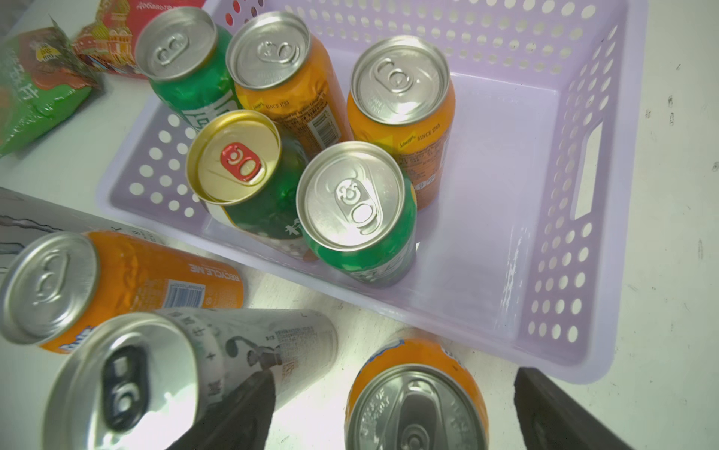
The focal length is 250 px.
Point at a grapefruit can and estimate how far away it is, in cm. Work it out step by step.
Location: (400, 102)
Edges: (347, 109), (449, 129)
Apparent span = sqrt((449 - 347)^2 + (129 - 109)^2) = 104 px
Actual span ≈ 5.9 cm
Depth = focal length * actual span / apparent span = 250 * 5.9 / 104 = 14.2 cm
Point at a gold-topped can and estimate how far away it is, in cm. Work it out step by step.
Location: (245, 156)
Edges: (240, 229), (288, 130)
Apparent span = sqrt((288 - 240)^2 + (229 - 130)^2) = 110 px
Actual span ≈ 6.0 cm
Depth = focal length * actual span / apparent span = 250 * 6.0 / 110 = 13.6 cm
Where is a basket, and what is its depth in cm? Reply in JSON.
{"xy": [510, 285], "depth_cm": 21.4}
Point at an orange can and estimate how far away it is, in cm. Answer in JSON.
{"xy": [78, 278], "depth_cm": 12.5}
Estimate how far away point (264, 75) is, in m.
0.150
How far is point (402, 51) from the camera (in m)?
0.142
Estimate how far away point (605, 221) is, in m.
0.147
